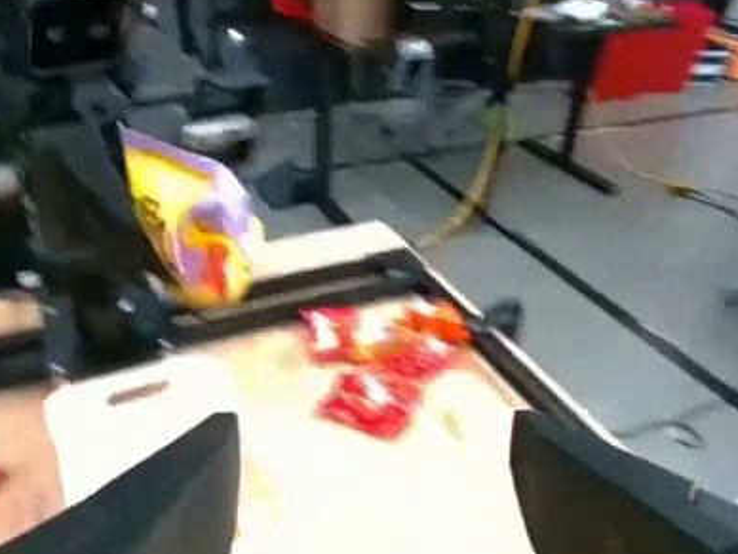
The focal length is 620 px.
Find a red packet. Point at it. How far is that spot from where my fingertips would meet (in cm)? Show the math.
Where the fingertips would meet: pixel (385, 436), depth: about 10.9 cm
Red packet: pixel (371, 400), depth: about 57.5 cm
Ahead = object depth - fingertip depth = 57.5 - 10.9 = 46.6 cm
Right of the fingertips: about 3.3 cm
Down from the fingertips: about 4.6 cm
Total distance = sqrt(ahead^2 + right^2 + down^2) = sqrt(46.6^2 + 3.3^2 + 4.6^2) = 46.9 cm
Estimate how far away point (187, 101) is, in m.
0.31
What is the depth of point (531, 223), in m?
2.79
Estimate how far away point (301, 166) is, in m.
3.00
